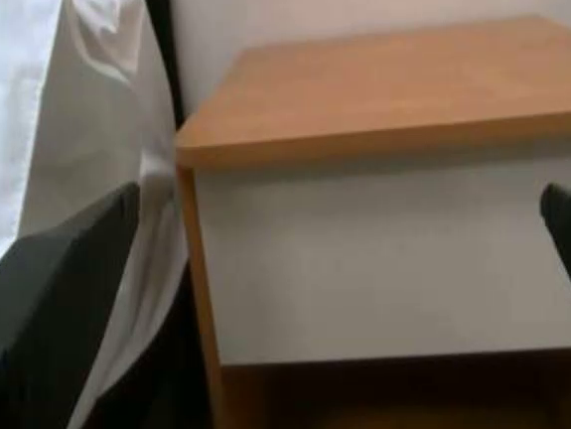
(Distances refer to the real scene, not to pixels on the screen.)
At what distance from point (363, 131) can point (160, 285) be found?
0.832 ft

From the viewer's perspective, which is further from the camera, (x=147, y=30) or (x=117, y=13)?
(x=147, y=30)

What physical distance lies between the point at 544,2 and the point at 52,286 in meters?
0.703

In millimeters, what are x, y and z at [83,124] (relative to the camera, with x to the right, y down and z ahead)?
(-87, -29, 211)

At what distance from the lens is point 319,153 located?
0.356 m

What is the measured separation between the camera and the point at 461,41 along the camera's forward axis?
1.808 feet

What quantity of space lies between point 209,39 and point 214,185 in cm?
35.2

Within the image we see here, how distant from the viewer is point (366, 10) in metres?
0.657

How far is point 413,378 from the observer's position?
0.721 m

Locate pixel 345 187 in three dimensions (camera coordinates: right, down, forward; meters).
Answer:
(0.047, -0.016, 0.378)

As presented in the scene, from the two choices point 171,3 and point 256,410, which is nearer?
point 256,410

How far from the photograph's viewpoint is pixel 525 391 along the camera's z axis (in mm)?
669

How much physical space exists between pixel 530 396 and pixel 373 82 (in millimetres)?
435

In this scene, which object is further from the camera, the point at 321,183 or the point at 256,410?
the point at 256,410

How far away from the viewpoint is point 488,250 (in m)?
0.383

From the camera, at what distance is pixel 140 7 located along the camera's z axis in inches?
19.22

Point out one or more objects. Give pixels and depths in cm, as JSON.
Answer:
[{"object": "table", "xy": [433, 93], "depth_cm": 39.4}]

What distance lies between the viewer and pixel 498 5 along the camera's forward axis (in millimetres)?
637
